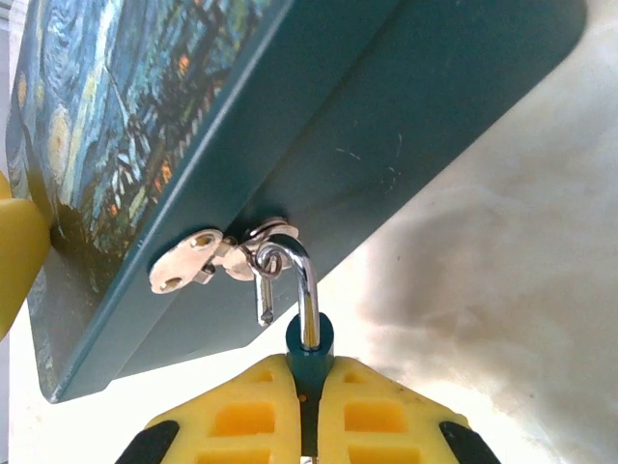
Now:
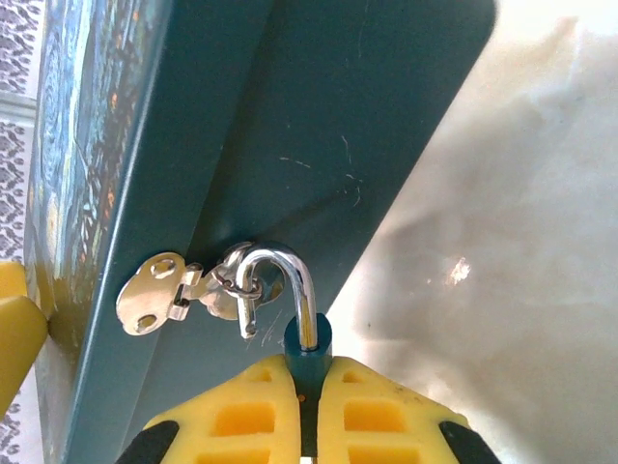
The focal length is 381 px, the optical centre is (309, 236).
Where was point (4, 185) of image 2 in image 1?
out of view
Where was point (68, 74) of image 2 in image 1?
out of view
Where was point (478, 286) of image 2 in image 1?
[527, 224]
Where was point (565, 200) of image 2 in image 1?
out of view
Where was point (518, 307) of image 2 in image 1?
[566, 246]
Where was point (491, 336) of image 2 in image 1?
[533, 273]
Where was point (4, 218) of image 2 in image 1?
out of view
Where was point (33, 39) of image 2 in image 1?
out of view
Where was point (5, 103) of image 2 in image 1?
out of view
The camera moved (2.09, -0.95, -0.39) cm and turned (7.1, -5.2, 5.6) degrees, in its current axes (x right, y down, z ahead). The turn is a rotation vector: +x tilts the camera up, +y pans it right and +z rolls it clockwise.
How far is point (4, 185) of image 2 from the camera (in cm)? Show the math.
Same point in image 1: out of view, so can't triangulate
Estimated depth ≈ 65.0 cm
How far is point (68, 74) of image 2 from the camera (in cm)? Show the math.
Same point in image 1: out of view, so can't triangulate
Estimated depth ≈ 10.9 cm
